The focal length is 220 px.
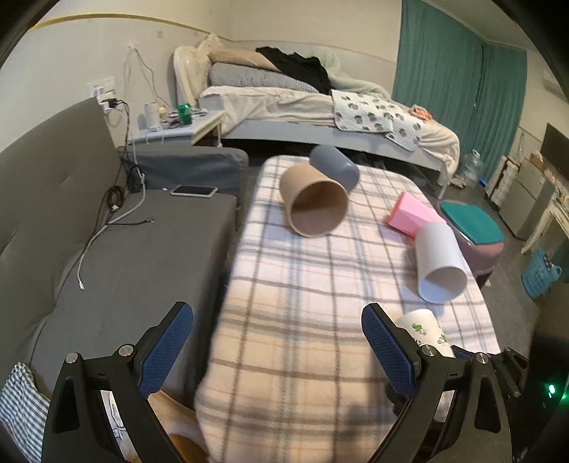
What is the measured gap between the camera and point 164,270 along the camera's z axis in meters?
0.492

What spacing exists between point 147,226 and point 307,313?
58.7 centimetres

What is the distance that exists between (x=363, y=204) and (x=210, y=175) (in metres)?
0.549

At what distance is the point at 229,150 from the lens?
2.317 ft

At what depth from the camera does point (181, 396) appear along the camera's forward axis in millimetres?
315

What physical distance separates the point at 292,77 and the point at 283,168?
1232mm

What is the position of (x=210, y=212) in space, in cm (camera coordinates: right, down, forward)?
(-20.4, -9.9, 66.3)

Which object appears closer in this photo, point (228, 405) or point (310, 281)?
point (228, 405)

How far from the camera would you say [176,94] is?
3.693 feet

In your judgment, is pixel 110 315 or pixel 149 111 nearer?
pixel 110 315

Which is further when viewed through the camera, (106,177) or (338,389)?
(106,177)

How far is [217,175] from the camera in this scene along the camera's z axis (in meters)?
0.726

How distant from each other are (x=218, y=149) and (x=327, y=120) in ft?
2.841

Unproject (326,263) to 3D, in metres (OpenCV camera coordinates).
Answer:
(0.065, 0.025, 0.275)

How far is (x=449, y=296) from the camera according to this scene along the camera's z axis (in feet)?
0.712

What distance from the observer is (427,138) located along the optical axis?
1.148 metres

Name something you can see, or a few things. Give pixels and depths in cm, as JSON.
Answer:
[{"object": "brown cup", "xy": [313, 199], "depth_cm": 35.9}, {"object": "grey cup", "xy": [334, 166], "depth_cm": 36.9}, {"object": "phone", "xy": [194, 191], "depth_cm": 73.1}, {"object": "grey sofa", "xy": [117, 256], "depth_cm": 50.3}, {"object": "white cup", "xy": [439, 264], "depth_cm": 20.1}, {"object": "bed", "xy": [320, 107], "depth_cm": 117.9}]

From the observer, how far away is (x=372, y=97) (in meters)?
1.200
